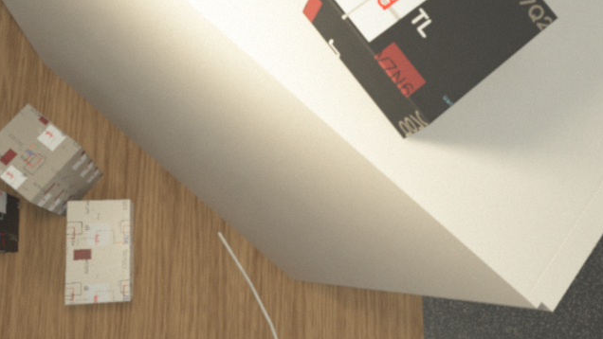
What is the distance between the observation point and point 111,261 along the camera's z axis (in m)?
0.735

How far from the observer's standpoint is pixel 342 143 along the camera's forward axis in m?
0.271

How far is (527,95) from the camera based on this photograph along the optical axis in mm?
286

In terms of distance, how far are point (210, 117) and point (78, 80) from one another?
0.374m

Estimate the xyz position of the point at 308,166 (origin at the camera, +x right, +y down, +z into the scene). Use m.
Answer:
(0.004, -0.002, 0.338)

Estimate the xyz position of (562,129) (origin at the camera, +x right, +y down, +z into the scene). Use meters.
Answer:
(0.125, -0.019, 0.287)

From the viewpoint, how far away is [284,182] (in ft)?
1.338

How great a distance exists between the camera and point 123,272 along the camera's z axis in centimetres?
73.6

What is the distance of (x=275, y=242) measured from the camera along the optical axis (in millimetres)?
670

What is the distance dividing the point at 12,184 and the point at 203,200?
0.873ft

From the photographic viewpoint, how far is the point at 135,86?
502 mm

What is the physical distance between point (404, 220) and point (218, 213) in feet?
1.790

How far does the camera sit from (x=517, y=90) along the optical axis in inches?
11.25

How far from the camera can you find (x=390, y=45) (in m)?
0.244

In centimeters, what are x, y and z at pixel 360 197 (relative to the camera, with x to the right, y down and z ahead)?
(3.1, 1.5, 31.8)
